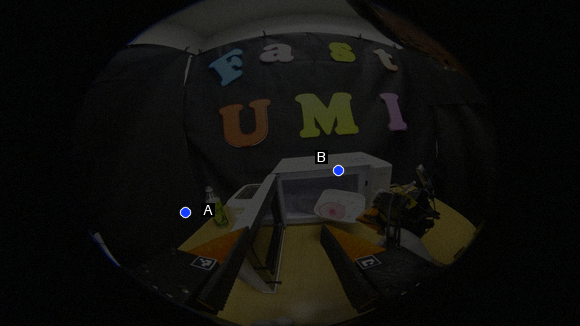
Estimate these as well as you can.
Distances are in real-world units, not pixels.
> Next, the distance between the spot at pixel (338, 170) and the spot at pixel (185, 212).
About 86.5 centimeters apart.
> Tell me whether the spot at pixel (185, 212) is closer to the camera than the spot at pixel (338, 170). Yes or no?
No.
